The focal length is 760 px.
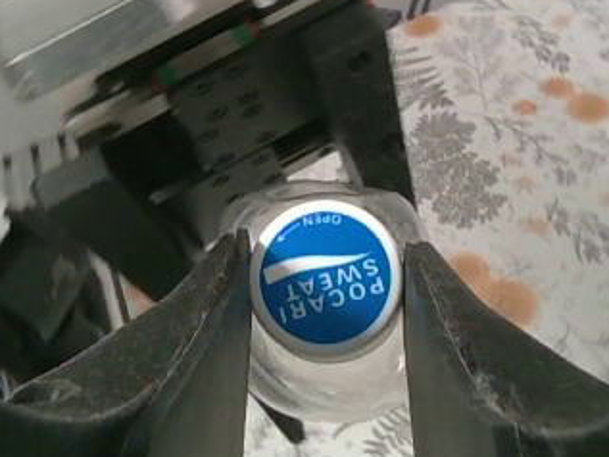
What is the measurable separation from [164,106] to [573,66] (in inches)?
22.60

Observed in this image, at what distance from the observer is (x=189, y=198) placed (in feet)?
0.798

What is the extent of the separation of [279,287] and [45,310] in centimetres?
39.5

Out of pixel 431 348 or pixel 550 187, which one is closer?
pixel 431 348

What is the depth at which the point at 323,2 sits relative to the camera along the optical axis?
0.646 ft

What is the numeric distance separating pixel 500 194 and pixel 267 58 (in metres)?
0.438

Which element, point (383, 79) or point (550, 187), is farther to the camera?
point (550, 187)

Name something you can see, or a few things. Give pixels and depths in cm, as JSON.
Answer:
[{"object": "blue-topped cap", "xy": [323, 285], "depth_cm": 11.7}]

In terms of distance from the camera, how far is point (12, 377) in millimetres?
521

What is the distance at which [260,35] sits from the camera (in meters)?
0.199

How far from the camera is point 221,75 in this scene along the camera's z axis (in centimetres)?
20.1

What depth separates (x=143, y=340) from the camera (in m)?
0.094

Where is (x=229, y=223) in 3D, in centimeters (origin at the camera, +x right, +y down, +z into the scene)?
(-2.6, -0.2, 26.8)

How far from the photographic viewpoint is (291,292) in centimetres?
11.2

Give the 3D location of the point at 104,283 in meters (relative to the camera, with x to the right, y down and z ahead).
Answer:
(-0.167, 0.045, 0.648)

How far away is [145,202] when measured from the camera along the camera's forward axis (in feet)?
0.696

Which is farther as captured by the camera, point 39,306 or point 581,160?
point 581,160

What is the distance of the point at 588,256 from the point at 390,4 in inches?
17.23
